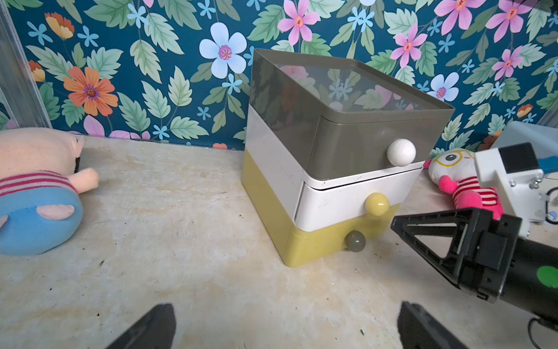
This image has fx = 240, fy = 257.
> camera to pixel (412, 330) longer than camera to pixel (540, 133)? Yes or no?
no
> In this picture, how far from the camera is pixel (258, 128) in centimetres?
approximately 35.0cm
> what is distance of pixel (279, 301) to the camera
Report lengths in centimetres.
approximately 29.3cm
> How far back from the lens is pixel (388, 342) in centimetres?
approximately 27.5cm
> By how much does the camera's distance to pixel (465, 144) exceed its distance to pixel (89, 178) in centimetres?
approximately 32.9cm
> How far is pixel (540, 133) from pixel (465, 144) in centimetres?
approximately 18.7cm
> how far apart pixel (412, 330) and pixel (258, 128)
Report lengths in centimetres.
approximately 30.1cm
